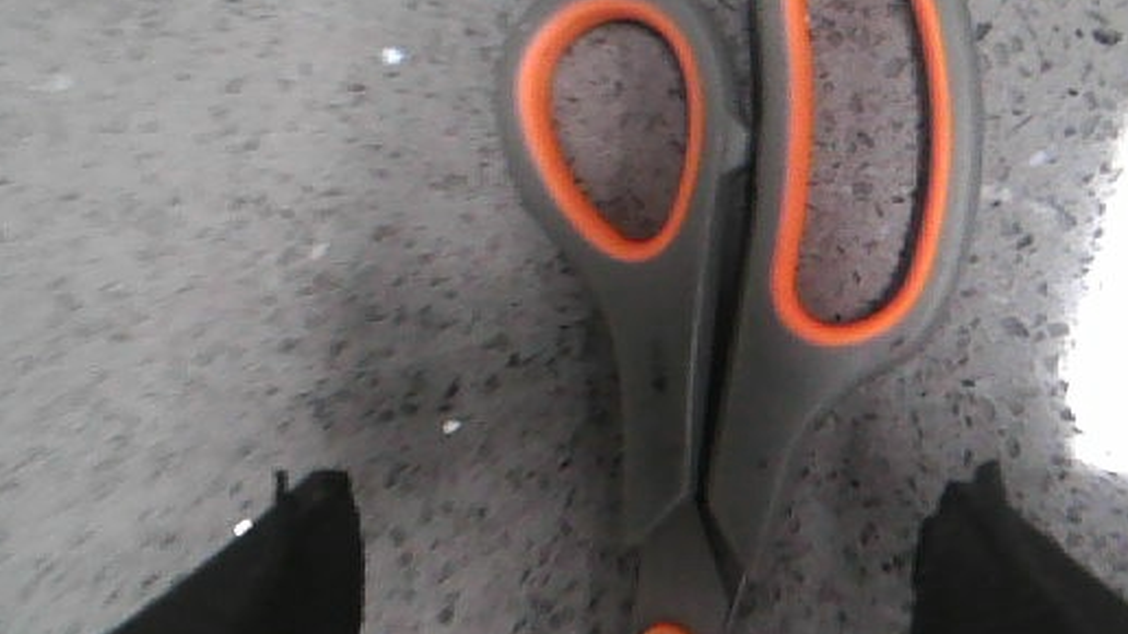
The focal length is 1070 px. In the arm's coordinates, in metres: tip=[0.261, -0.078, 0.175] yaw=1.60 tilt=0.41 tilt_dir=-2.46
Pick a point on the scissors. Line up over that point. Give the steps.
Scissors: at (724, 361)
Where the gripper would land: (724, 450)
Error right in the image ~ -0.002 m
Error up in the image ~ 0.013 m
Image right, in the arm's axes = (cos(yaw), sin(yaw)) = (cos(1.60), sin(1.60)) = (-0.029, 1.000)
Image up, in the arm's axes = (-sin(yaw), cos(yaw)) = (-1.000, -0.029)
Move = error right * image right + error up * image up = -0.002 * (-0.029, 1.000) + 0.013 * (-1.000, -0.029) = (-0.013, -0.002) m
Goal = tip + move = (0.261, -0.078) + (-0.013, -0.002) = (0.248, -0.080) m
Length of the move = sqrt((-0.013)**2 + (-0.002)**2) = 0.013 m
Lined up already (within 0.02 m)? 0.013 < 0.02, so yes
